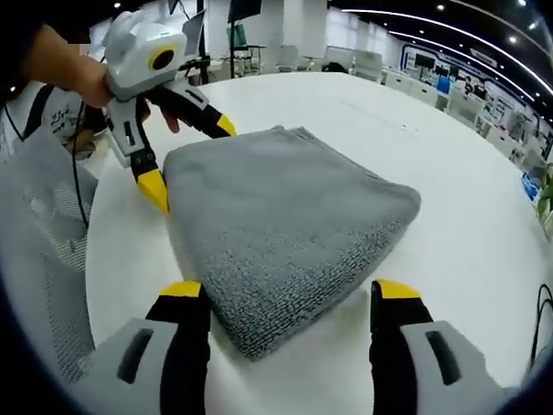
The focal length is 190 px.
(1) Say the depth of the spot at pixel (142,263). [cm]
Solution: About 13.7 centimeters.
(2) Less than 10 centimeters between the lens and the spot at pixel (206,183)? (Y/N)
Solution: N.
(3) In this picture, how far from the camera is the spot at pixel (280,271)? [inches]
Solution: About 3.9 inches.
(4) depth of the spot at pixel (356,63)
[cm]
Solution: About 203.9 centimeters.
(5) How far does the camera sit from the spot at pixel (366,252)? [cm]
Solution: About 10.2 centimeters.
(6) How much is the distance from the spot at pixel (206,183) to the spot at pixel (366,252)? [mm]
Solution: About 128 millimeters.
